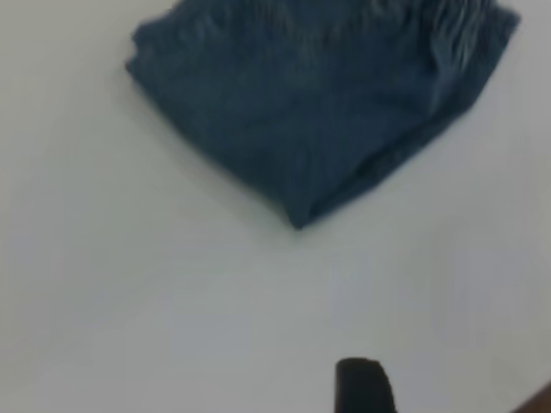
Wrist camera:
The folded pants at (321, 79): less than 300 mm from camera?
Nope

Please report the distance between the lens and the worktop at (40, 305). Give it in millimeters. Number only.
574

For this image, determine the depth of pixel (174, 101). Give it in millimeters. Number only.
613

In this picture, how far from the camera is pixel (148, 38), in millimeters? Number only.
632

